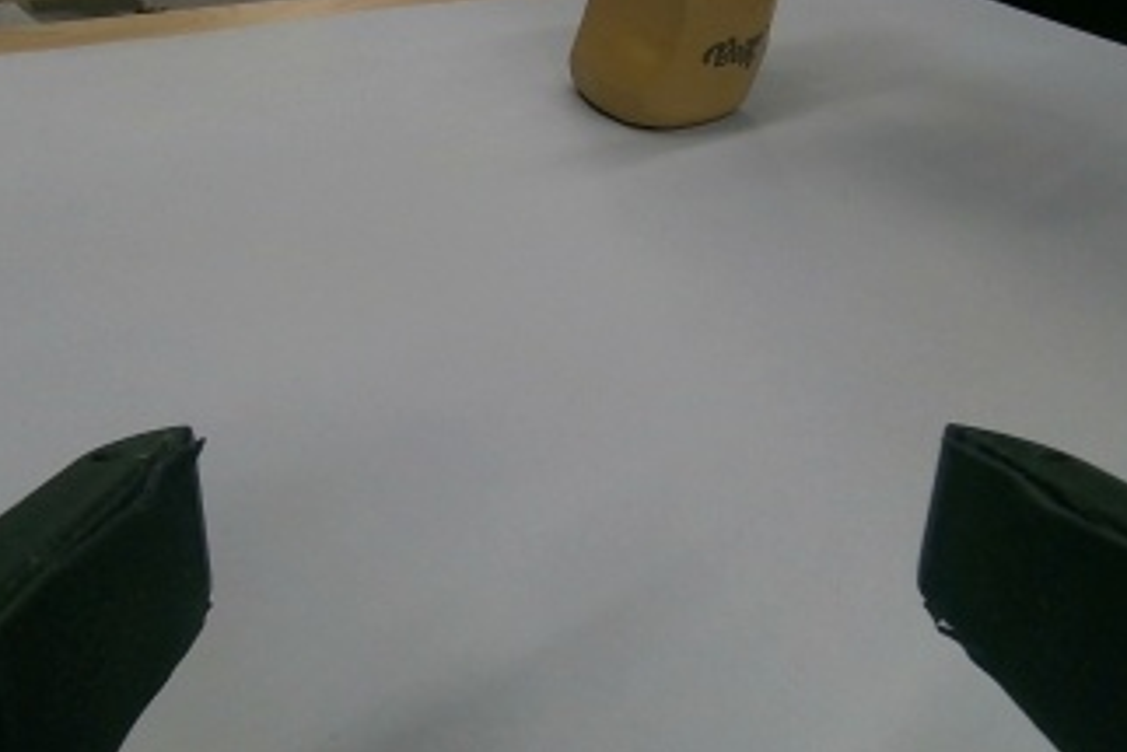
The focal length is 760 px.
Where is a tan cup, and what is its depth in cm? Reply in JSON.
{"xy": [670, 43], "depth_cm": 30.2}
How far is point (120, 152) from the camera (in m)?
0.274
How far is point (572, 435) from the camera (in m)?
0.194
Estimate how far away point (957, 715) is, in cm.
14.8
